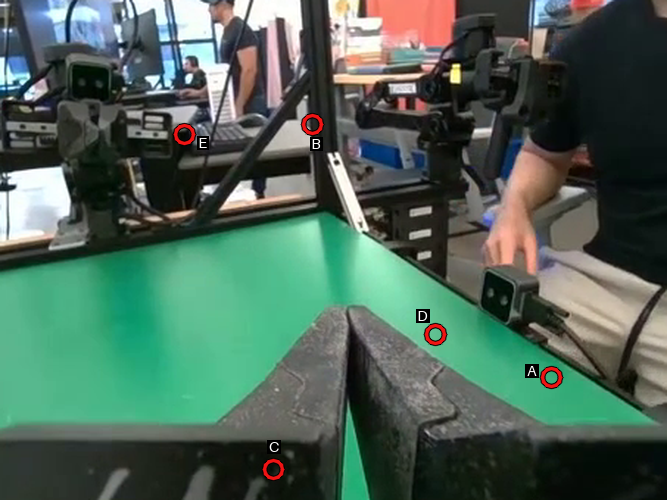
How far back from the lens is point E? From the lens, point E is about 105 cm away.
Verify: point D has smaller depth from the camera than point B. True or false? True
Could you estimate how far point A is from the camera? The image puts point A at a depth of 38 cm.
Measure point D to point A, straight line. The segment joining point D and point A has a length of 10 cm.
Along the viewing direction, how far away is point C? Point C lies at roughly 3 cm from the camera.
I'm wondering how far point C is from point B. Measured in 3D, the distance from point B to point C is 79 cm.
